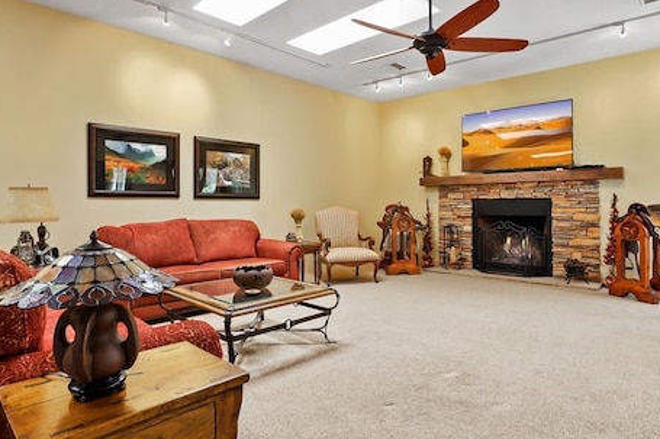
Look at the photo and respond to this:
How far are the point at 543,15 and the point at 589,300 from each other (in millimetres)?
3151

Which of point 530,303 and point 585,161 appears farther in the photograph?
point 585,161

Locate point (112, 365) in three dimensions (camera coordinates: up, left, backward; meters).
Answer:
(-0.39, 0.59, -1.15)

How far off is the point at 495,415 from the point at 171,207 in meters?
4.16

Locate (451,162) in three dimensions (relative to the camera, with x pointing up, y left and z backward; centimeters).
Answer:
(96, -206, -696)

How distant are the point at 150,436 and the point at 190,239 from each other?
389 cm

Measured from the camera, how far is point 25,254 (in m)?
3.62

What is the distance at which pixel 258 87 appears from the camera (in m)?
5.92

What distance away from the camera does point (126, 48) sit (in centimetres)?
464

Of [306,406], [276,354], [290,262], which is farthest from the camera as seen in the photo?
[290,262]

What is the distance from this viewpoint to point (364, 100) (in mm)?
7596

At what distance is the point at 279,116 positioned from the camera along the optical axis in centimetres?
619

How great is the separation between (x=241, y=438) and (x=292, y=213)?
4.13m

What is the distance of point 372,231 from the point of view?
777cm

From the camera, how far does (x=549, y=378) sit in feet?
8.66

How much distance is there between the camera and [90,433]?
3.35ft

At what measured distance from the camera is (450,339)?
11.2ft

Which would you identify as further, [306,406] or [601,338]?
[601,338]

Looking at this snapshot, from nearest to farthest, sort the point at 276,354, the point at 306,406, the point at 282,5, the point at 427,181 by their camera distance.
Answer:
1. the point at 306,406
2. the point at 276,354
3. the point at 282,5
4. the point at 427,181

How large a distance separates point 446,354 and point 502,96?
186 inches

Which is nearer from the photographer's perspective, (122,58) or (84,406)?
(84,406)

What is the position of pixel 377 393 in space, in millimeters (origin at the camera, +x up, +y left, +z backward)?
(-1020, -284, -2483)

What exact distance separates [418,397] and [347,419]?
47 centimetres
